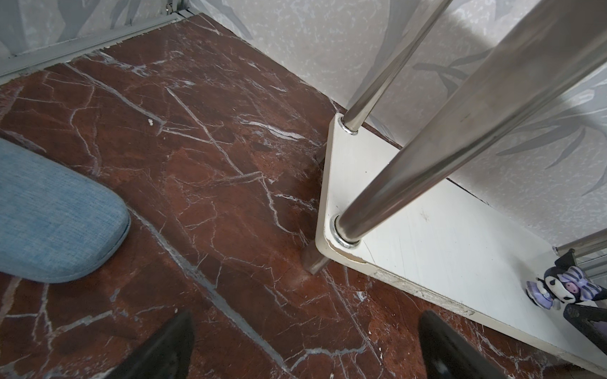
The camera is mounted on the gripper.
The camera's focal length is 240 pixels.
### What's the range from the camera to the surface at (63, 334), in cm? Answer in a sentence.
Looking through the camera, the surface at (63, 334) is about 14.3 centimeters away.

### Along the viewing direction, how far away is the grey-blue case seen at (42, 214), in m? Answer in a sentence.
Looking through the camera, the grey-blue case seen at (42, 214) is about 0.141 meters away.

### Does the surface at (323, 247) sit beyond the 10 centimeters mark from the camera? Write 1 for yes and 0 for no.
1

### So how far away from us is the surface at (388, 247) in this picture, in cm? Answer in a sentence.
From the viewpoint of this photo, the surface at (388, 247) is 21.9 centimeters away.

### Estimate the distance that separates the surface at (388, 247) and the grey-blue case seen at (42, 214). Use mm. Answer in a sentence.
The straight-line distance between the surface at (388, 247) and the grey-blue case seen at (42, 214) is 246 millimeters.

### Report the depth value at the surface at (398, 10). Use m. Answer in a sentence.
The distance from the camera to the surface at (398, 10) is 0.416 meters.

